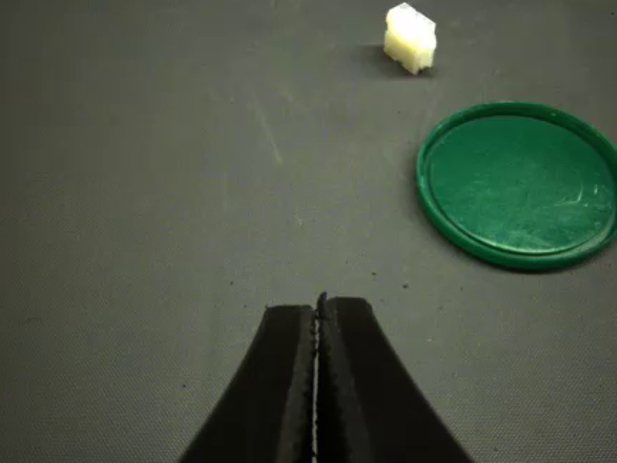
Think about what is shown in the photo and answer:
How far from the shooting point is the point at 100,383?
0.28 metres

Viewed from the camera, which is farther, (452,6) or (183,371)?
(452,6)

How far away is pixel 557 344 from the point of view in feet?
0.94

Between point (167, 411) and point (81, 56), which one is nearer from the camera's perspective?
point (167, 411)

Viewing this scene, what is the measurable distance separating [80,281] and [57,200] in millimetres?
41

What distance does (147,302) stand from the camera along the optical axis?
303 mm

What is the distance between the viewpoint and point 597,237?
311 mm

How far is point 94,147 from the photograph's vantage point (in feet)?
1.15

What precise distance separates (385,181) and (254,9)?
0.12 m

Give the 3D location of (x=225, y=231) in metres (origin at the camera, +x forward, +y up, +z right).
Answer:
(0.320, 0.000, -0.031)

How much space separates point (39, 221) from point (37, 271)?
0.02m

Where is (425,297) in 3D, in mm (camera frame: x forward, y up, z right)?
(297, -23, 40)

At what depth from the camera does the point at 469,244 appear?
0.31 meters

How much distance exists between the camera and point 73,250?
320 millimetres

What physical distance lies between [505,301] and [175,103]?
15.9 cm

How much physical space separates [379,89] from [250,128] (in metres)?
0.06

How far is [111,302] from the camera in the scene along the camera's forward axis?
0.30 meters

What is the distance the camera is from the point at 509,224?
31.3cm

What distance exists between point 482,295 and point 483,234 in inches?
1.00

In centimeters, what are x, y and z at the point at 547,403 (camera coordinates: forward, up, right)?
(27.4, -5.5, 7.6)
